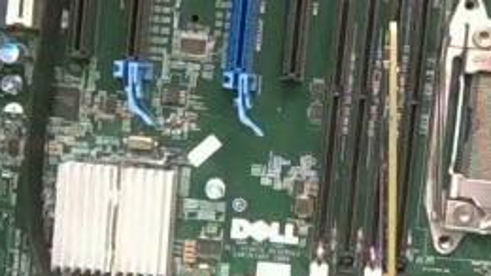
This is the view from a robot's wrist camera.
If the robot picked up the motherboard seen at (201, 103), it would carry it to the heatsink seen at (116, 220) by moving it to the left in the frame.
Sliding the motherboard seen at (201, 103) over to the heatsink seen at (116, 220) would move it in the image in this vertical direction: down.
